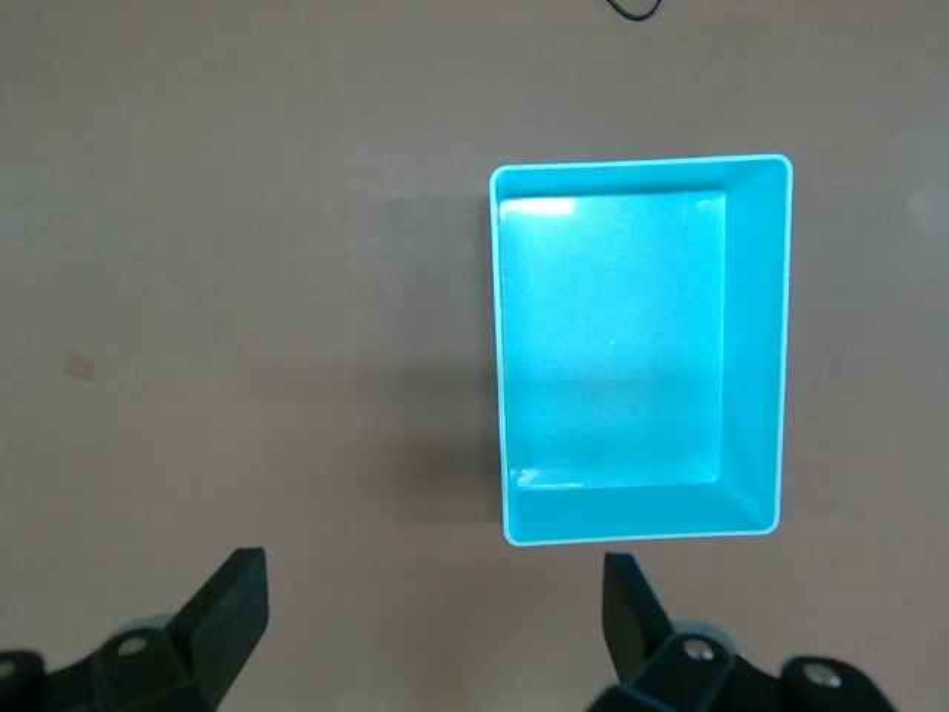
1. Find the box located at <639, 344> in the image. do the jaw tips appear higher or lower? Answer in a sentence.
In the image, the jaw tips appear lower than the box located at <639, 344>.
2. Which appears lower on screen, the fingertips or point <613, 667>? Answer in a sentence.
Point <613, 667> is lower in the picture.
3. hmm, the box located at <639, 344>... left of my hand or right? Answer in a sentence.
The box located at <639, 344> lies to the gripper's right.
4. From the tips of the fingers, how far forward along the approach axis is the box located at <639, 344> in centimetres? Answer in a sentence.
Depth-wise, along the approach, the box located at <639, 344> lies in front of the fingers by 40.9 cm.
